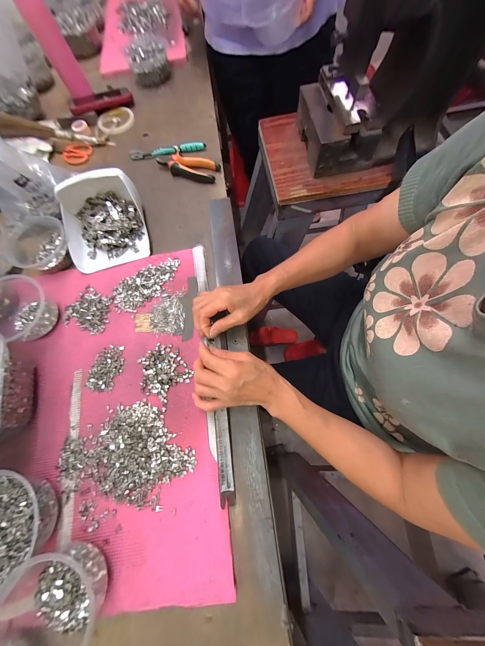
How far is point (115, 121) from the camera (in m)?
0.604
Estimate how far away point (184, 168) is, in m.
0.509
